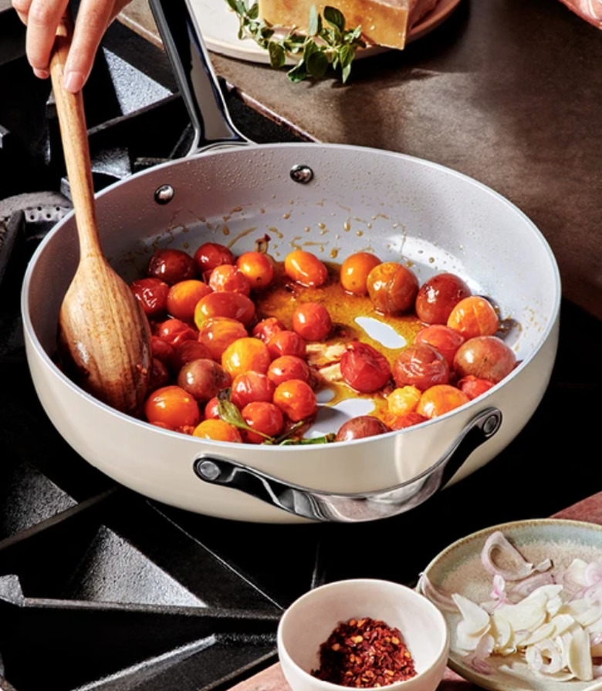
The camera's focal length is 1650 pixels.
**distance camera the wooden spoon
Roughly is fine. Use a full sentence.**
In camera coordinates, the wooden spoon has a depth of 82 cm.

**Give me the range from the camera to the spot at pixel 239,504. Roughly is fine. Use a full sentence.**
The camera sees the spot at pixel 239,504 at a depth of 76 cm.

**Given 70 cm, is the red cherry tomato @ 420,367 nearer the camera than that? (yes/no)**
No.

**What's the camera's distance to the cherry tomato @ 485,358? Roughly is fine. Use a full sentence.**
Relative to the camera, the cherry tomato @ 485,358 sits at a depth of 86 cm.

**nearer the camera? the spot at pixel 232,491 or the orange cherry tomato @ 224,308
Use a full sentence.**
Of the spot at pixel 232,491 and the orange cherry tomato @ 224,308, the shallower in depth is the spot at pixel 232,491.

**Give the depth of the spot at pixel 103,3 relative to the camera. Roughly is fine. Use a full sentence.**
From the look of it, the spot at pixel 103,3 is 80 cm from the camera.

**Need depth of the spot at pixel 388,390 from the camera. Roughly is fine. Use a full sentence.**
The spot at pixel 388,390 is at a depth of 87 cm.

